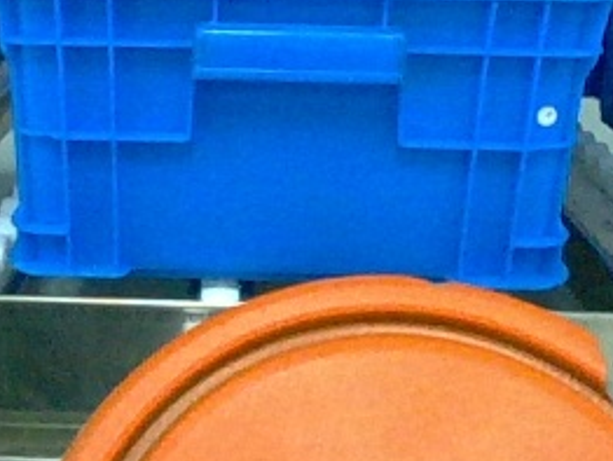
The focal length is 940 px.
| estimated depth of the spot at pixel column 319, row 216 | 51.2 cm |
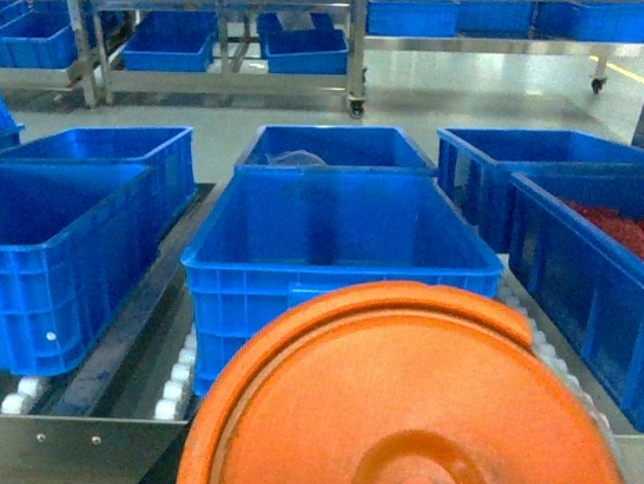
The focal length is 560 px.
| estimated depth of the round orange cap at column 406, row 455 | 7.6 cm |
